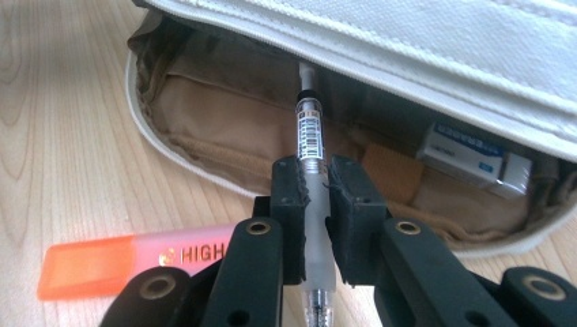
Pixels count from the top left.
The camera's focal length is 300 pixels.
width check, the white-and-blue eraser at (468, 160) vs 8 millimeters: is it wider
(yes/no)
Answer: Yes.
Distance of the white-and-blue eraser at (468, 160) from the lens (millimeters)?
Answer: In this image, the depth of the white-and-blue eraser at (468, 160) is roughly 127 millimeters.
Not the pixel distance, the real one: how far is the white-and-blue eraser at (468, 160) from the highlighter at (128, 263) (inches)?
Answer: distance from the white-and-blue eraser at (468, 160) to the highlighter at (128, 263) is roughly 6.0 inches
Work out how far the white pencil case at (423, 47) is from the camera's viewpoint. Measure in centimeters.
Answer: Along the camera's viewing axis, the white pencil case at (423, 47) is 8.2 centimeters out.
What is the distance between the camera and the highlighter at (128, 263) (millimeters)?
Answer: The highlighter at (128, 263) appears at a camera distance of 124 millimeters.
